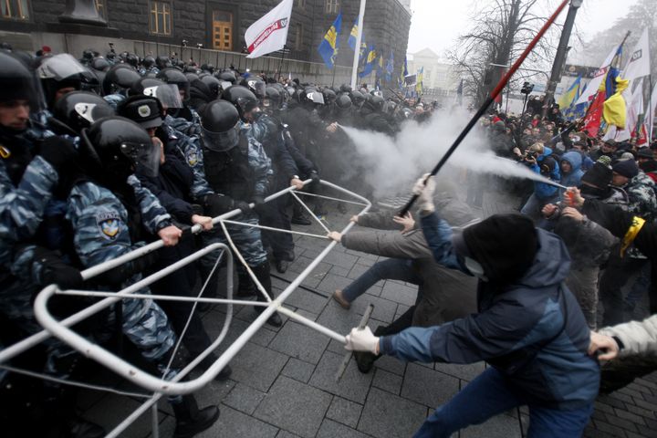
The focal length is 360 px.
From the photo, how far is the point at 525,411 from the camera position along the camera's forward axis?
307 centimetres

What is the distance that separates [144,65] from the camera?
12375 mm

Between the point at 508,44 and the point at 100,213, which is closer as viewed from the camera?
the point at 100,213

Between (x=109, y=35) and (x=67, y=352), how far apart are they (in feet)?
53.2

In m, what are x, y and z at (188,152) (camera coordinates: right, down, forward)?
(-1.30, -0.61, 3.36)

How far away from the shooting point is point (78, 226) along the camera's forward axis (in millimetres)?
1924

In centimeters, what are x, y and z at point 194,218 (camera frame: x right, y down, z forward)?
(-100, 0, 272)

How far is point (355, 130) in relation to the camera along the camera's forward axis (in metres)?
7.80

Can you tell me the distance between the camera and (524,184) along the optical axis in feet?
27.7

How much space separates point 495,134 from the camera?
31.4ft

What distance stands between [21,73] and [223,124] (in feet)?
5.01

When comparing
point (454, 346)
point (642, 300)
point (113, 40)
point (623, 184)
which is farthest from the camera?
point (113, 40)

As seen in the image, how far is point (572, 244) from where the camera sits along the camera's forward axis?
11.3 feet

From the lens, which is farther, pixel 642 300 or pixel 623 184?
pixel 642 300

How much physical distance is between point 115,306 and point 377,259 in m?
3.92

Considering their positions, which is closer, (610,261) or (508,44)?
(610,261)

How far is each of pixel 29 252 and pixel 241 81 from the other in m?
5.82

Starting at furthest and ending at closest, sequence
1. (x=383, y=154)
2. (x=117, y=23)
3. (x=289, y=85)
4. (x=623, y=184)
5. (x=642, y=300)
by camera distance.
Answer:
(x=117, y=23)
(x=289, y=85)
(x=383, y=154)
(x=642, y=300)
(x=623, y=184)

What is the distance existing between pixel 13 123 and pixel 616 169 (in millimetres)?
5654

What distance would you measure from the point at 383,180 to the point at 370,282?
4.35 metres

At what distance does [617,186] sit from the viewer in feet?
14.3

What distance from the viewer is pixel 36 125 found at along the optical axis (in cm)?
227

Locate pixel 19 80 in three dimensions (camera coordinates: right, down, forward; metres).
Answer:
(-1.64, -0.73, 1.92)
